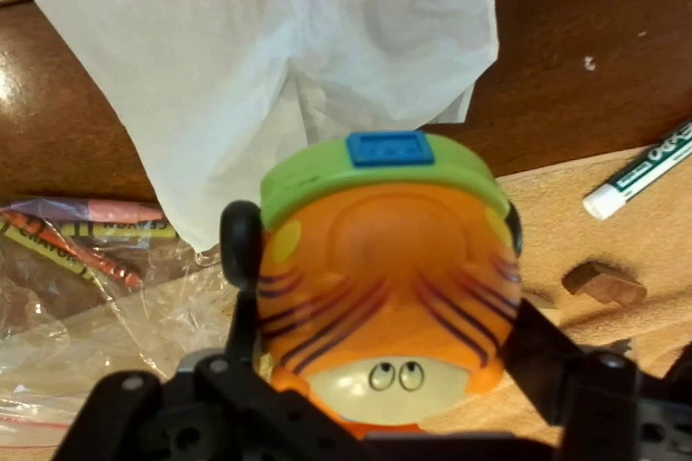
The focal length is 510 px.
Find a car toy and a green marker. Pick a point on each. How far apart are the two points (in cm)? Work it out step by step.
Car toy: pixel (389, 275), depth ≈ 12.7 cm
Green marker: pixel (653, 165), depth ≈ 32.2 cm
Difference in the image plane ≈ 21.5 cm
Depth difference = 32.2 - 12.7 = 19.5 cm
Total distance = √(difference in the image plane² + depth difference²) = √(21.5² + 19.5²) = 29.0 cm
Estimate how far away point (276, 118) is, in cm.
23.6
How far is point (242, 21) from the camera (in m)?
0.211
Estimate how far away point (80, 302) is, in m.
0.282
